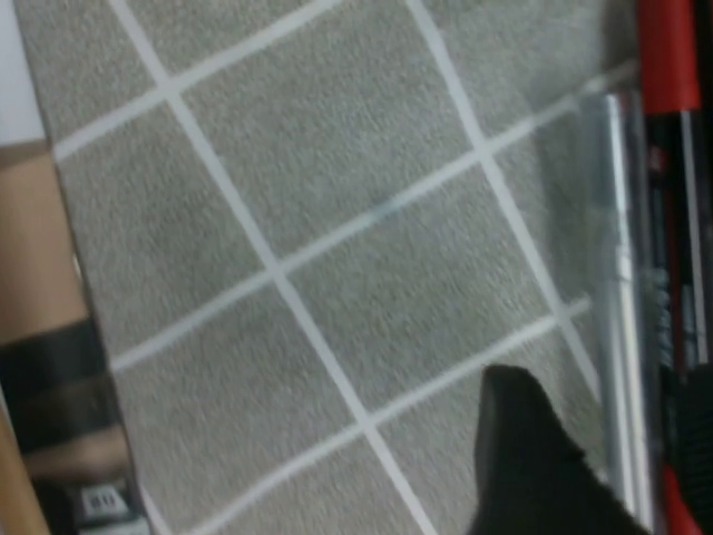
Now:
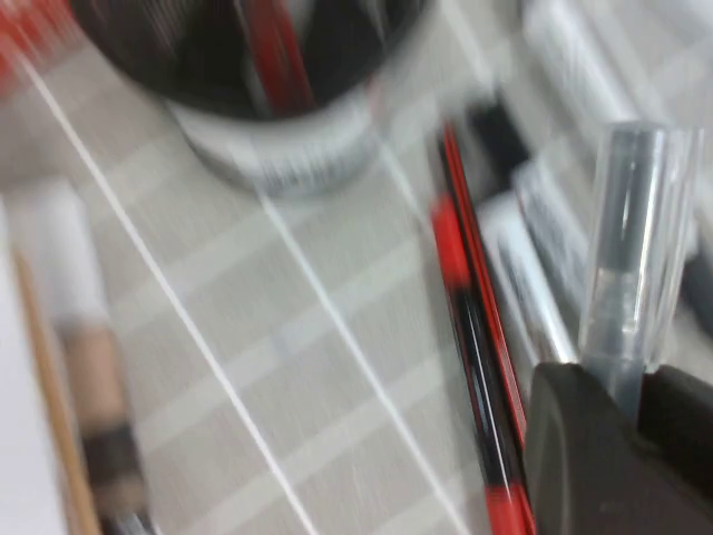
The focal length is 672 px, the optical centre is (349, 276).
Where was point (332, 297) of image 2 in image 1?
[476, 73]
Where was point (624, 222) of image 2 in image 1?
moved
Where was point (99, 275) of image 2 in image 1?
out of view
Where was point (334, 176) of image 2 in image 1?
out of view
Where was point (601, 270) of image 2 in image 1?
moved
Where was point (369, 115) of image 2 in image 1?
out of view
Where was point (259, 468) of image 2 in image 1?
[317, 379]
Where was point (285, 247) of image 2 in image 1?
out of view
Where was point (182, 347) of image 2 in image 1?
[176, 156]
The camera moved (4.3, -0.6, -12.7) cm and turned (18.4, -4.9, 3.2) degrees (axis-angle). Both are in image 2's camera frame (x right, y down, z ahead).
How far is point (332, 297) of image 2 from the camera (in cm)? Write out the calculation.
Same point in image 1: (476, 73)
Lens distortion: small
Without the rotation = (476, 73) rotated by (-18.4, 4.9, -3.2) degrees = (525, 285)
Shift in x = 525 − 332 = 193 px
Pixels from centre = 525 − 349 = 176 px
Depth = (focal length × move right − pixels from centre × move ahead) / shift = (672 × 4.3 − 176 × (-12.7)) / 193 = (2889.6 − (-2235.2)) / 193 = 5124.8 / 193 = 26.6 cm
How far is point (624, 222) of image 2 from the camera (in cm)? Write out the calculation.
Same point in image 1: it moved, so can't triangulate
Estimated depth ≈ 10.7 cm
